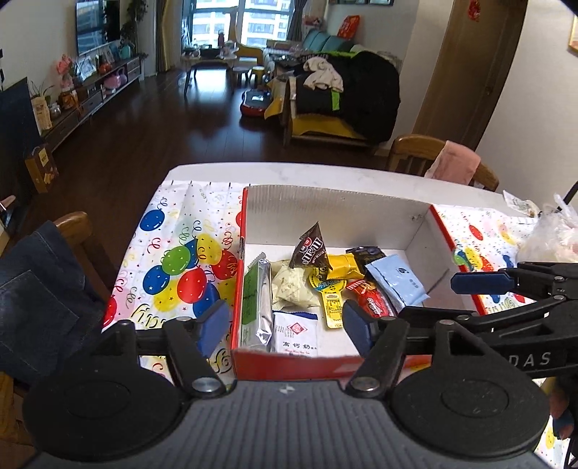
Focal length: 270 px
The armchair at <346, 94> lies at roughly 5.4 ft from the camera.
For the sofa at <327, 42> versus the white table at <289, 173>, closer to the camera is the white table.
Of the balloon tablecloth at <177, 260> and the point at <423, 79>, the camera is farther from the point at <423, 79>.
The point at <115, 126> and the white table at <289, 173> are 8.4 ft apart.
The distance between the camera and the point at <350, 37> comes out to 7.5 ft.
